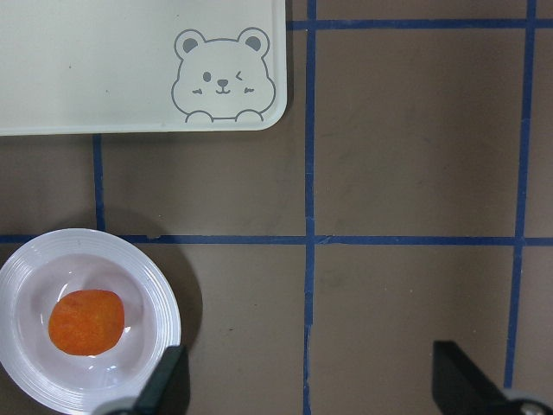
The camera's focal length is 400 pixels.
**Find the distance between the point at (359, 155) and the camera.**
45 cm.

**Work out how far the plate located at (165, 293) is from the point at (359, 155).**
27 cm.

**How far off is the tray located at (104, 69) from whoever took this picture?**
45 cm.

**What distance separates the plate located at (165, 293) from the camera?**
45 cm.

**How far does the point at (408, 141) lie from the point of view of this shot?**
45 cm.

